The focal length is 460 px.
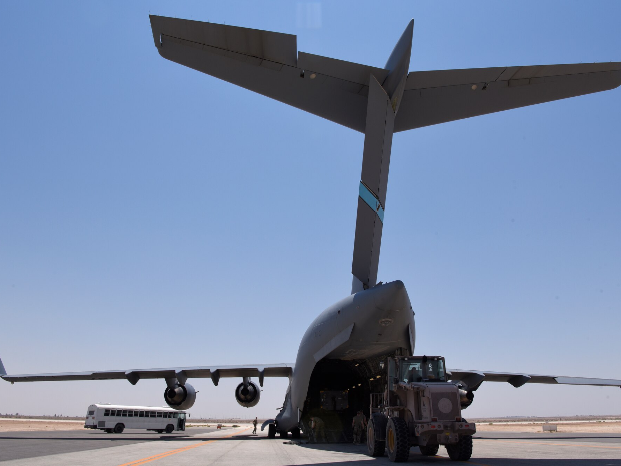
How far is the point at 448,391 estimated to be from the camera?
8.18 metres

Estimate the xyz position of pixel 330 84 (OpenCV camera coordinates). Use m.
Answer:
(0.42, -3.11, 9.61)

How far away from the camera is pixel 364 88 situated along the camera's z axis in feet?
32.3

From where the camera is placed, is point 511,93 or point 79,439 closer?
point 511,93

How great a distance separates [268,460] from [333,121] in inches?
283

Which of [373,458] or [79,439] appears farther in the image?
[79,439]

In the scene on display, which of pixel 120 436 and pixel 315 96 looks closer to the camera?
pixel 315 96

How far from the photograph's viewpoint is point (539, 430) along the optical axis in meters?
30.1

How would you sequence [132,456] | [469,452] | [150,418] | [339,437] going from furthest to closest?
[150,418]
[339,437]
[132,456]
[469,452]

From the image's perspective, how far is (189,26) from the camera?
741 centimetres

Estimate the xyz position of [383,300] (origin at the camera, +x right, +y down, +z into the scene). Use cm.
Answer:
(151, 138, 944)

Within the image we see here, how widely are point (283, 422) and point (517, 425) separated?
3992cm

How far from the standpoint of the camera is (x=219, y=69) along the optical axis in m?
8.45

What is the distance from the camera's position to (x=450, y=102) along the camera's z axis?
978 cm

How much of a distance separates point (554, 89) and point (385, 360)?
7.87 meters

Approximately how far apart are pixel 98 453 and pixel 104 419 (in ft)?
64.5

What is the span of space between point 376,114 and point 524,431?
1110 inches

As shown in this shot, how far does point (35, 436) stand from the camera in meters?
20.4

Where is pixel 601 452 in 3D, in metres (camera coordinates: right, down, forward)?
(6.16, 4.64, 9.63)

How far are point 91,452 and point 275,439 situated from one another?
8453 mm

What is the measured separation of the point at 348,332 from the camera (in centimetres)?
1073

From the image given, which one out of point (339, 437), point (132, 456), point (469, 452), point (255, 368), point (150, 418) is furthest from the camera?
point (150, 418)

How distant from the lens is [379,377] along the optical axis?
13.8m
